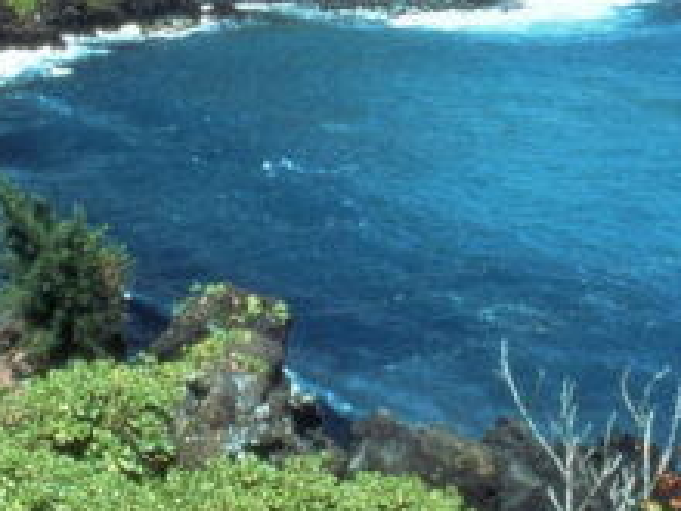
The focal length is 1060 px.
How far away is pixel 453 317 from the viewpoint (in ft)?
94.6

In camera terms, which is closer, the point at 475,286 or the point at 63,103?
the point at 475,286

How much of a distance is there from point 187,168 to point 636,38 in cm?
4284

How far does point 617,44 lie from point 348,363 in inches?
2010

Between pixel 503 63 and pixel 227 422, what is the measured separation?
171 feet

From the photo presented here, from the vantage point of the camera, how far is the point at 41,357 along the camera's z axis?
23.4 meters

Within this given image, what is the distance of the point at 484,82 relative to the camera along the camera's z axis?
5938cm

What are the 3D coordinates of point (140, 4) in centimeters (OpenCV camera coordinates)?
(-1423, -1783, 7332)

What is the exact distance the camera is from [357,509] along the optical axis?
1109 centimetres

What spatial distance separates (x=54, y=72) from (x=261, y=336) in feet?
135

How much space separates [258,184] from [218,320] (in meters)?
17.9

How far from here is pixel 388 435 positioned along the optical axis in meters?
19.4

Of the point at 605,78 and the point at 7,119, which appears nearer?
the point at 7,119

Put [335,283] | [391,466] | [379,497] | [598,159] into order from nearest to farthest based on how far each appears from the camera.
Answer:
[379,497] < [391,466] < [335,283] < [598,159]

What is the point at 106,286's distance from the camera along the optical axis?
24.3 metres

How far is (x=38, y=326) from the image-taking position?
23.9 meters

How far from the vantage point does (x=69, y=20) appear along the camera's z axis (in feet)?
225

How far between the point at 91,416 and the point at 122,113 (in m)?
38.6

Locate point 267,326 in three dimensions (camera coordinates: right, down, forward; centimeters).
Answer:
(-156, 148, 2213)

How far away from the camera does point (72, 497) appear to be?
9212 mm

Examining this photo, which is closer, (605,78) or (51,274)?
(51,274)

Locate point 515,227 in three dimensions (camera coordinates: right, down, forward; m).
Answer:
(5.78, -0.97, 36.44)

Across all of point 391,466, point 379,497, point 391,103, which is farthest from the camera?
point 391,103
